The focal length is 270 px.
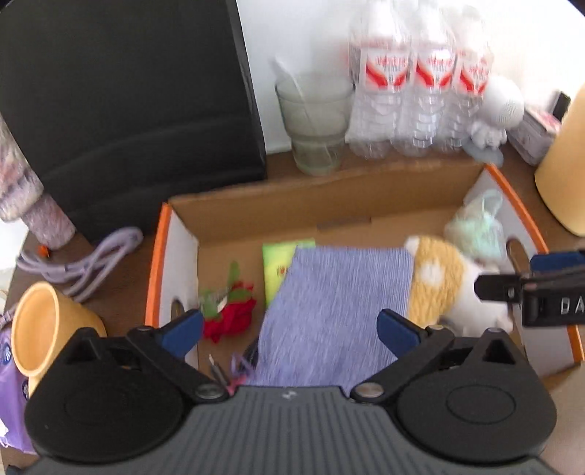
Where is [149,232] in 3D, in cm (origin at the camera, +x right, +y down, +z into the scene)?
(-16.9, -1.4, 29.7)

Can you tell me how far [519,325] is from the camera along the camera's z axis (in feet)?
0.64

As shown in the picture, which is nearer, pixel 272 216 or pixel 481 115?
pixel 272 216

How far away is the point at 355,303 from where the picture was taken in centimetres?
17.9

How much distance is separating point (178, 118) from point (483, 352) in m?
0.24

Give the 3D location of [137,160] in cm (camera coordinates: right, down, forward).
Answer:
(-14.6, -8.0, 22.2)

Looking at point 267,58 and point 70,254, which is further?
point 70,254

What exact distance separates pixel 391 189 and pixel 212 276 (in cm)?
19.3

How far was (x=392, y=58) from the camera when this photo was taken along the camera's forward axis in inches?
8.66

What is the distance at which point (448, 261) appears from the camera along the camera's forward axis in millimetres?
185

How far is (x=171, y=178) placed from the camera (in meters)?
0.25

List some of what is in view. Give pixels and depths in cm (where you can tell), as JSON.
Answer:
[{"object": "cardboard box", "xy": [311, 216], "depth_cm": 26.2}, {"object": "yellow mug", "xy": [44, 329]}, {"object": "purple cable", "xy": [84, 263]}, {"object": "green packet", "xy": [282, 267], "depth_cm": 23.6}, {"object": "purple cloth", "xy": [336, 311], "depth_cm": 17.7}, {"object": "black paper bag", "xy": [128, 102], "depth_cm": 17.3}]

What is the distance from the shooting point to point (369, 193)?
247mm

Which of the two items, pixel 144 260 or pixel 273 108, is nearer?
pixel 144 260

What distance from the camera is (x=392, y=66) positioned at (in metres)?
0.23

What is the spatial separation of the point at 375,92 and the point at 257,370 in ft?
0.94

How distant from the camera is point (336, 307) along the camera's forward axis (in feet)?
0.59

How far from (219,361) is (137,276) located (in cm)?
13.9
